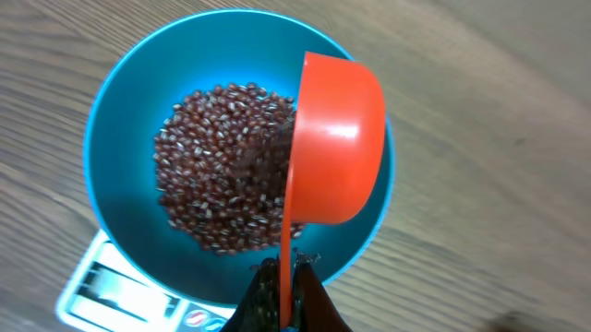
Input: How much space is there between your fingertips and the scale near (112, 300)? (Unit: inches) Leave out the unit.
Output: 7.1
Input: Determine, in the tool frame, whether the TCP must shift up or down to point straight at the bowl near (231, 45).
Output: up
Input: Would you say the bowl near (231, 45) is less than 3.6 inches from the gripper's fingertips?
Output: Nope
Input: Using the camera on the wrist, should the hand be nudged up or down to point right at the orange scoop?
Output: up
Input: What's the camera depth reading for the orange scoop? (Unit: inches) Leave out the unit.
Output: 3.8
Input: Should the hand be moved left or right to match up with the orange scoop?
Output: right
